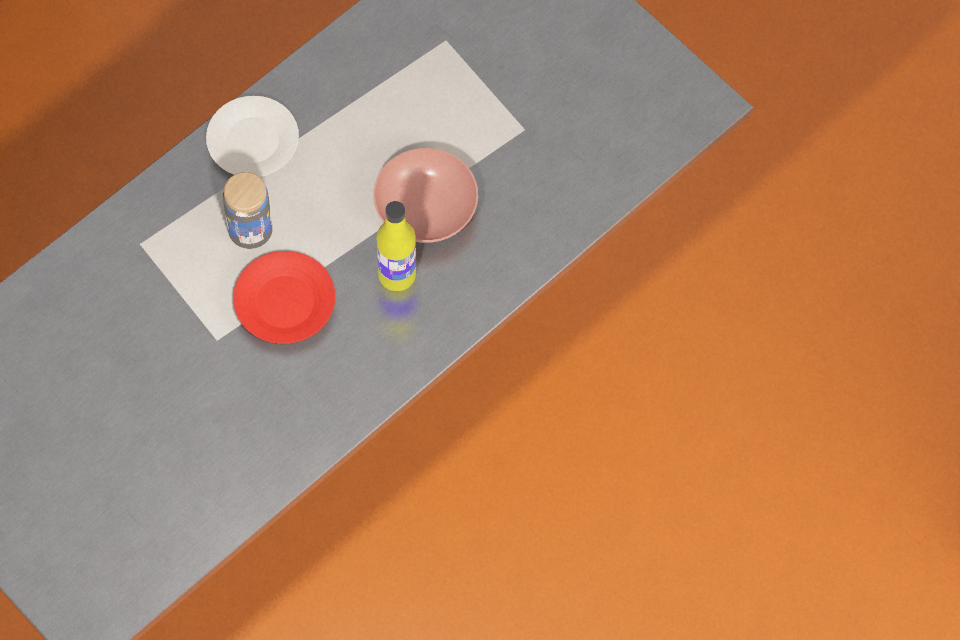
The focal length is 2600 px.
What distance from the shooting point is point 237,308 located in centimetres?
410.2

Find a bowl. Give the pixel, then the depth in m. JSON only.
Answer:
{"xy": [428, 192], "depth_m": 4.211}

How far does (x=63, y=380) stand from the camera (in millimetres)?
4071

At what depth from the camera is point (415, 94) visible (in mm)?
4288

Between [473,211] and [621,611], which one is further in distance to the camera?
[621,611]

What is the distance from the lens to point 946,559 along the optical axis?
4.664 meters

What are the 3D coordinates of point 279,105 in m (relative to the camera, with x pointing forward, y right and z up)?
(4.258, -0.328, 0.351)

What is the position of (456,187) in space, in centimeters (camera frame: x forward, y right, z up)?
(420.7, -3.8, 21.4)

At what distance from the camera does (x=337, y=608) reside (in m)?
4.607

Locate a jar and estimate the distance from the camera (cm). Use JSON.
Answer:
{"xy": [247, 210], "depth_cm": 404.3}

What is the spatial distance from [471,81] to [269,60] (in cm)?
86.0

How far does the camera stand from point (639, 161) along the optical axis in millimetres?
4245

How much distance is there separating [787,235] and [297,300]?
1.185 m

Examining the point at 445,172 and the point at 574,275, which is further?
the point at 574,275

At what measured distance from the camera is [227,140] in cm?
424.3

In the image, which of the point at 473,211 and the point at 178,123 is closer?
the point at 473,211

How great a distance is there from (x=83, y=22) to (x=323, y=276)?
1.203 metres

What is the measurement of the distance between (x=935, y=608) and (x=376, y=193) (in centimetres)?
129.3

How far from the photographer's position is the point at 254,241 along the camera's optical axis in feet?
13.583
